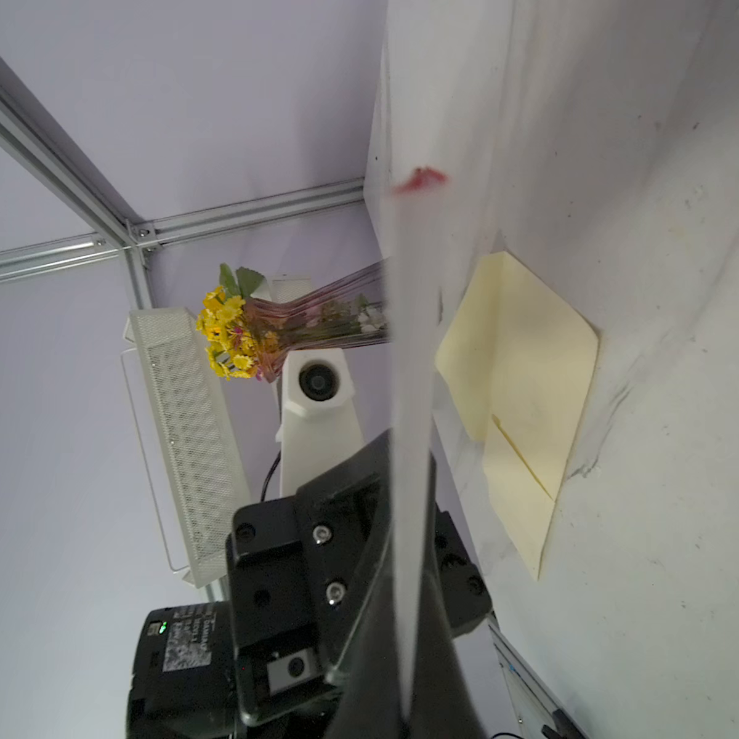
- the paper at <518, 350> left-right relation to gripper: Right
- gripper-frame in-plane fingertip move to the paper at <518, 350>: 0.094 metres right / 0.059 metres down
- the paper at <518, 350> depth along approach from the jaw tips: 0.251 metres
